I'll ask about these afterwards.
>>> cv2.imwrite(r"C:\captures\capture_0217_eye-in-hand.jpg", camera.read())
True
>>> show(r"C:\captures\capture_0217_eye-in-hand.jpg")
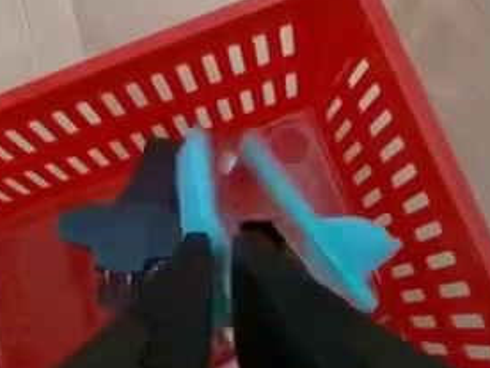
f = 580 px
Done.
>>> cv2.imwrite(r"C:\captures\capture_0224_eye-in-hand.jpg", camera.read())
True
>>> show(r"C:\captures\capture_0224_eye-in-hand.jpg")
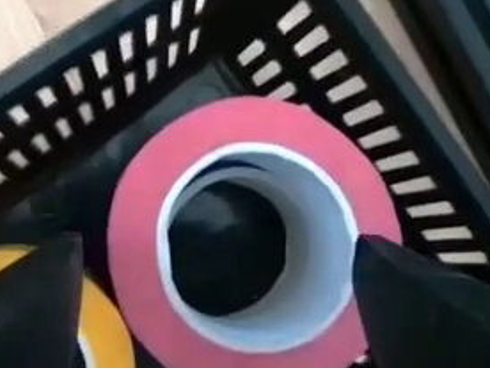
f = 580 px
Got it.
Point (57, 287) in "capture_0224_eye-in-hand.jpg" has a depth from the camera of 8.5 centimeters.
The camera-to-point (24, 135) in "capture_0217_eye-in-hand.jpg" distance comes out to 14.6 centimeters.
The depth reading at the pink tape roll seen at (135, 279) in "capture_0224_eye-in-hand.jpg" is 11.1 centimeters.
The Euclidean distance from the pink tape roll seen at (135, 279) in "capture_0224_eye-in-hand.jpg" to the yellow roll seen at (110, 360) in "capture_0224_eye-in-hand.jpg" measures 2.7 centimeters.
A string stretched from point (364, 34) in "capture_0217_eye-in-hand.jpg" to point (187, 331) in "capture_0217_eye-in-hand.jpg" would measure 9.2 centimeters.
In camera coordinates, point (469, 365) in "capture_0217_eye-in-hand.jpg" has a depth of 14.2 centimeters.
